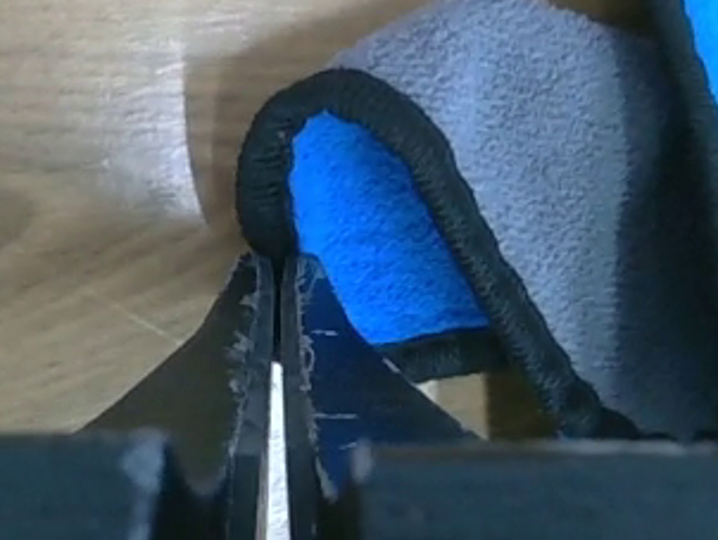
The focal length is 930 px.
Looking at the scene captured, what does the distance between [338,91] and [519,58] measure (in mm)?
36

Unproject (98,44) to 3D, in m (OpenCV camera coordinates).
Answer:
(-0.039, -0.034, 0.132)

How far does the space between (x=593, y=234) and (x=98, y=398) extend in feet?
0.285

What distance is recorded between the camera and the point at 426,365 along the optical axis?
0.532 feet

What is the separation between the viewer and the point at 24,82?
5.06 inches

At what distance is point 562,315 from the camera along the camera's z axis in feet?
0.521

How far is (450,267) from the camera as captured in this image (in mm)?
160

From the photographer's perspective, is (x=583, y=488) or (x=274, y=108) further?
(x=274, y=108)

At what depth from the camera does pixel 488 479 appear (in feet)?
0.114

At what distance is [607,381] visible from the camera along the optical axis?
16.3 cm

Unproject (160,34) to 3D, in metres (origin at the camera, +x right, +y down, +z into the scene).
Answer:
(-0.030, -0.036, 0.137)

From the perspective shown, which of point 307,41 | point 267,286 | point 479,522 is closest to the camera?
point 479,522

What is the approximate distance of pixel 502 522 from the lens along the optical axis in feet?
0.112

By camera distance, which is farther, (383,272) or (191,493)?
(383,272)

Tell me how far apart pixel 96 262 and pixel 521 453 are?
0.377ft

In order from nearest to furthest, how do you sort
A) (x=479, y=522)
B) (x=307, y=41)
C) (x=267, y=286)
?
(x=479, y=522), (x=267, y=286), (x=307, y=41)

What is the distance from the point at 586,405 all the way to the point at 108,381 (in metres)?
0.076

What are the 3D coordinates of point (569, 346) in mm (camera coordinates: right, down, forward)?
(35, 12, 159)

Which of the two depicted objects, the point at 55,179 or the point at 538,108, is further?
the point at 538,108

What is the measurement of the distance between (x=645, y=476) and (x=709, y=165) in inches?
5.29

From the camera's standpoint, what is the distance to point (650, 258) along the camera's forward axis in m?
0.169

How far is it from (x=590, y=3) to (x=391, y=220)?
0.198 feet

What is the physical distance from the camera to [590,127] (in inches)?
6.40
